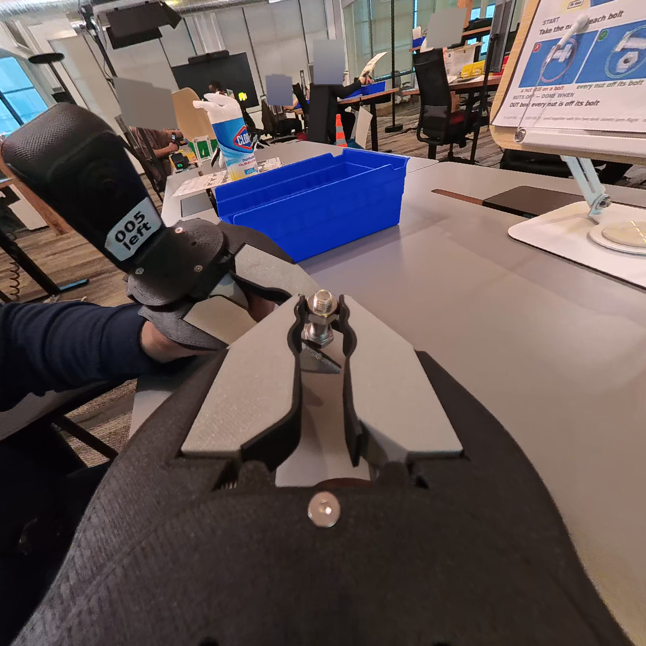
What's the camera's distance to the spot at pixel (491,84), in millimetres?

About 2045 mm

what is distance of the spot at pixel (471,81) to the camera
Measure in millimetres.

About 2155 mm

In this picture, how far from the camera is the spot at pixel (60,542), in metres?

About 0.250 m

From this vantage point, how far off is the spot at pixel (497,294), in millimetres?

About 302 mm

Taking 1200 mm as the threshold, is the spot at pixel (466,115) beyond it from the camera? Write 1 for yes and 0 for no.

1

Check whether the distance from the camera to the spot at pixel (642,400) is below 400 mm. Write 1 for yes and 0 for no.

1

